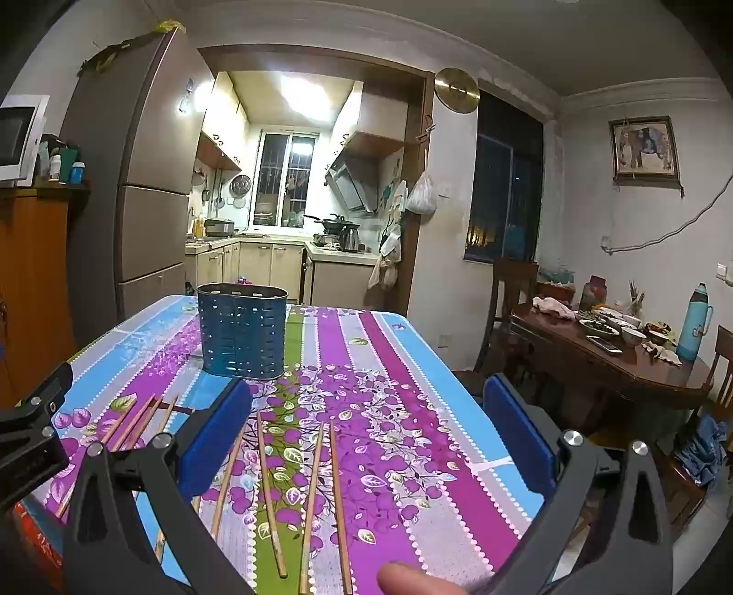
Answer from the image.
The z-distance from the camera to the spot at [460, 510] is 0.23 meters.
From the viewpoint of this photo, the spot at [352, 510] is 0.22 meters away.
The depth at the spot at [300, 328] is 0.67 meters.
The spot at [352, 510] and the spot at [460, 510] sit about 0.11 meters from each other.
